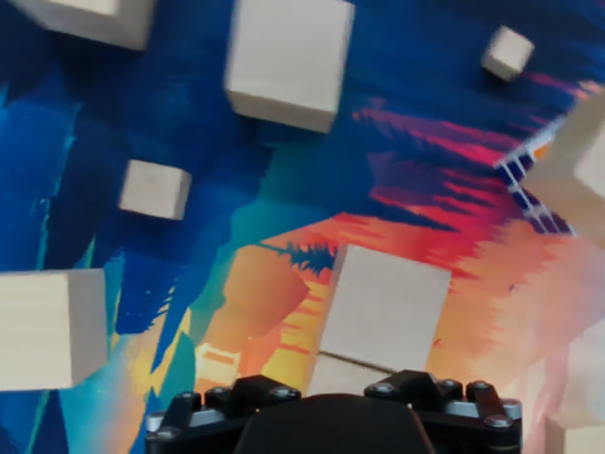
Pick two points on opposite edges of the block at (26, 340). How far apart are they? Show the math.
True span: about 6.0 cm
Edge pixels: (24, 272), (29, 389)
Span in pixels = sqrt((29 - 24)^2 + (389 - 272)^2) = 117 px
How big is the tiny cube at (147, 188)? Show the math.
True span: about 3.6 cm
Edge pixels: (124, 183), (186, 197)
Span in pixels = sqrt((186 - 124)^2 + (197 - 183)^2) = 64 px
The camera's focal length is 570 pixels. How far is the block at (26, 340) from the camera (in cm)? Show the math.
Distance = focal length * true span / span in pixels = 570 * 6.0 / 117 = 29.2 cm
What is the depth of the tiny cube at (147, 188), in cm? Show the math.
Distance = focal length * true span / span in pixels = 570 * 3.6 / 64 = 32.1 cm
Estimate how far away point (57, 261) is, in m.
0.35
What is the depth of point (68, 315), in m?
0.29
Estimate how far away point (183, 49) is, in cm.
35.6
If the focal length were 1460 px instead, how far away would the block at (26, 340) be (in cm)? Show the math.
Distance = focal length * true span / span in pixels = 1460 * 6.0 / 117 = 74.9 cm
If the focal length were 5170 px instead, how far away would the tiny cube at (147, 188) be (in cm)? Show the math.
Distance = focal length * true span / span in pixels = 5170 * 3.6 / 64 = 290.8 cm
